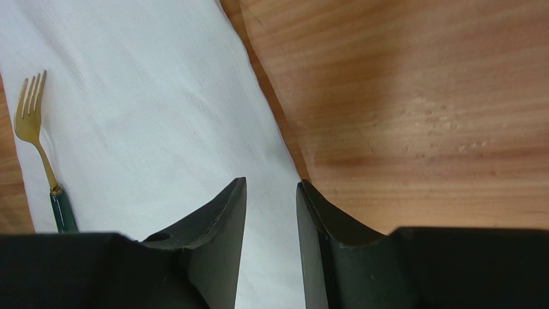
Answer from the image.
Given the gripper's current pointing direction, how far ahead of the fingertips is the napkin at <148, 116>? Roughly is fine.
0.05 meters
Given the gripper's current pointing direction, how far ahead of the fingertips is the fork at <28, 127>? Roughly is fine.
0.08 meters
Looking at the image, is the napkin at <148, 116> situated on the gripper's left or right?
left
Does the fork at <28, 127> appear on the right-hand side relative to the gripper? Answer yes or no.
no
